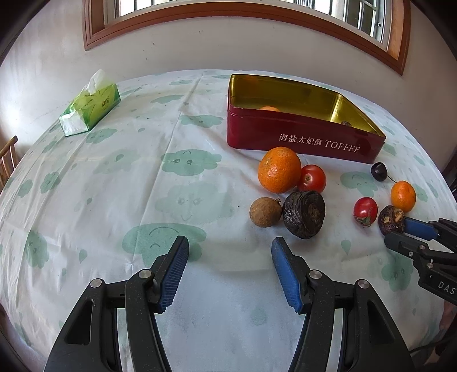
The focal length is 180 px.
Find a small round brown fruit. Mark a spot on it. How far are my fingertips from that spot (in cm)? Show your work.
Where the fingertips would meet: at (229, 239), depth ≈ 13.1 cm
Small round brown fruit: at (265, 211), depth ≈ 12.8 cm
Ahead = object depth - fingertip depth = 12.8 - 13.1 = -0.3 cm
Right of the fingertips ≈ 2.7 cm
Down from the fingertips ≈ -2.2 cm
Straight-line distance = √(ahead² + right² + down²) = √((-0.3)² + 2.7² + (-2.2)²) = 3.5 cm
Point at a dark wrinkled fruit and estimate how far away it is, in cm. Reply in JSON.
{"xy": [303, 208], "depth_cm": 12.1}
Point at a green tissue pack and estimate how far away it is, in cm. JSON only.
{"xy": [99, 97], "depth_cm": 25.0}
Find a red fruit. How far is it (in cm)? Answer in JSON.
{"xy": [365, 207], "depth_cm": 13.0}
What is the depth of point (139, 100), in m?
0.317
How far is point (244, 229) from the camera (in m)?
0.139
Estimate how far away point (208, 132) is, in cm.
22.5
